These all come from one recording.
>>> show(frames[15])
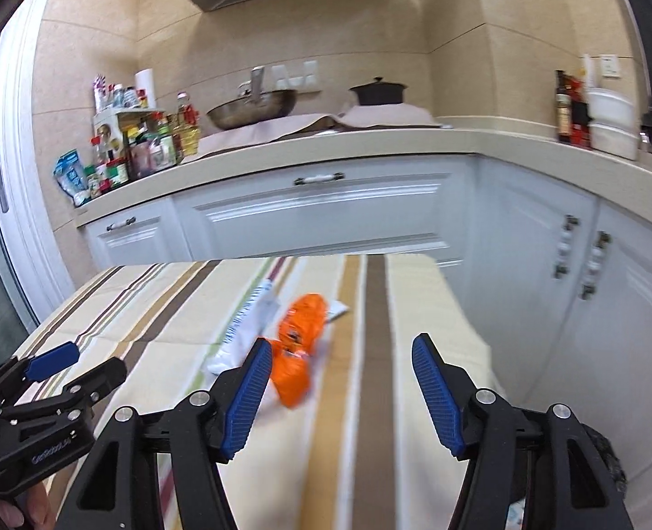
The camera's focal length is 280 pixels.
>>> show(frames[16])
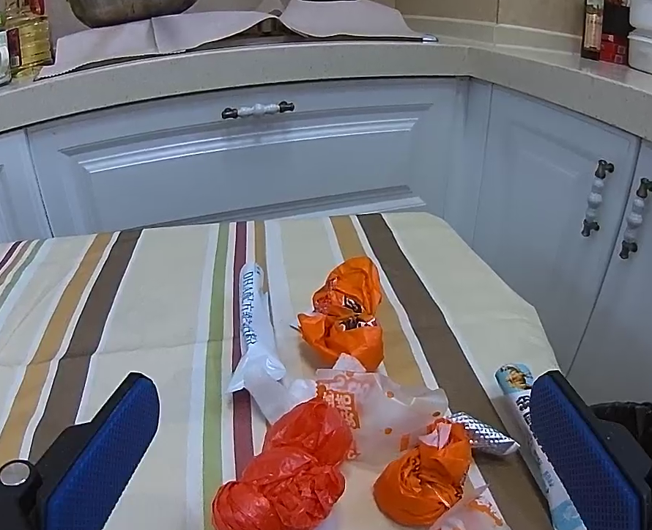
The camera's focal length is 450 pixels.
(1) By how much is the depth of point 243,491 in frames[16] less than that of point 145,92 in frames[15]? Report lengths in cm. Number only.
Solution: 61
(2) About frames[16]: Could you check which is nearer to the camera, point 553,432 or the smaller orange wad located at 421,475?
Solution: point 553,432
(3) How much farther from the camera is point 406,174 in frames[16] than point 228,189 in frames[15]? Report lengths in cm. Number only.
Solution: 21
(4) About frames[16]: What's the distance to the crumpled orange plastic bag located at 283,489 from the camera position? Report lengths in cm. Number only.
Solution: 19
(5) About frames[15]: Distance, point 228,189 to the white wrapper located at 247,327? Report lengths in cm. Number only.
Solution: 48
